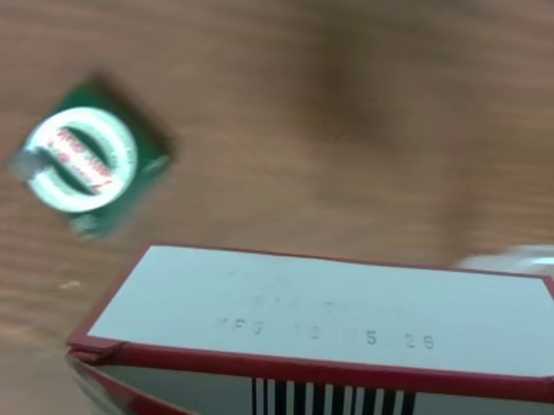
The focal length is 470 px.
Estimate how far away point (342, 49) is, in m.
0.283
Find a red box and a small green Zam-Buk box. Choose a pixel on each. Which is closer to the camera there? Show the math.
Red box: at (309, 385), depth ≈ 5.7 cm
Small green Zam-Buk box: at (93, 156), depth ≈ 25.8 cm
Depths: 5.7 < 25.8
Closer: red box
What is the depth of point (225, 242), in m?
0.288
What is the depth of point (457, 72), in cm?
28.5
